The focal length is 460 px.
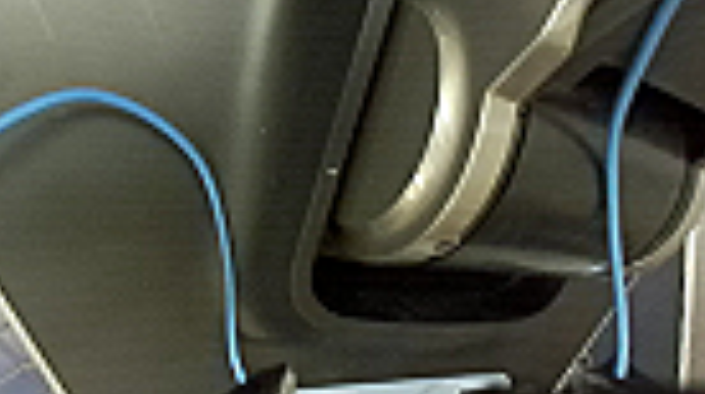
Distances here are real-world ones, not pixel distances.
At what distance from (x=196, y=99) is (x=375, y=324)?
0.459 feet

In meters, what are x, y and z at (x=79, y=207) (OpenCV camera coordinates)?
(-0.108, 0.004, 0.178)

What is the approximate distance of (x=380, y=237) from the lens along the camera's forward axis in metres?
0.184

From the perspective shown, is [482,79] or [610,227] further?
[610,227]

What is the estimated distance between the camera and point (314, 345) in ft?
0.805

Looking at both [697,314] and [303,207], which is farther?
[697,314]

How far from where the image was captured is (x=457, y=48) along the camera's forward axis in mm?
167

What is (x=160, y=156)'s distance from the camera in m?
0.189

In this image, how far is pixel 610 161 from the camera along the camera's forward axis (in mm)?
191

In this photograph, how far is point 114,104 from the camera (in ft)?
0.529

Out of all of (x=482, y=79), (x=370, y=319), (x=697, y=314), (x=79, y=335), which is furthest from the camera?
(x=697, y=314)

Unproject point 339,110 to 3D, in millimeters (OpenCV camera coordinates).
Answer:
(-5, -36, 192)

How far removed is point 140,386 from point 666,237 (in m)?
0.263

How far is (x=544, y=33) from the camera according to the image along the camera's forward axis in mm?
150

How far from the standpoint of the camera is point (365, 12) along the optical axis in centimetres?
18.5

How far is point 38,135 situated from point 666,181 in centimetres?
26.7

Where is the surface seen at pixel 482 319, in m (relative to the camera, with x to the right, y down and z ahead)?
(0.079, 0.075, 0.278)

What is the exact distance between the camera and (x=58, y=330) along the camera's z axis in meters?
0.183

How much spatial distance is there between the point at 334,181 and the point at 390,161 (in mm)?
30

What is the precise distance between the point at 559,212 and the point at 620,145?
39 millimetres

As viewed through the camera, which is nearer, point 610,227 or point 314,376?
point 610,227

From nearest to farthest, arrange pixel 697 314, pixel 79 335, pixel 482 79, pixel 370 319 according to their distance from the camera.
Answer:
pixel 482 79, pixel 79 335, pixel 370 319, pixel 697 314

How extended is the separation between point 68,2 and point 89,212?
7.9cm
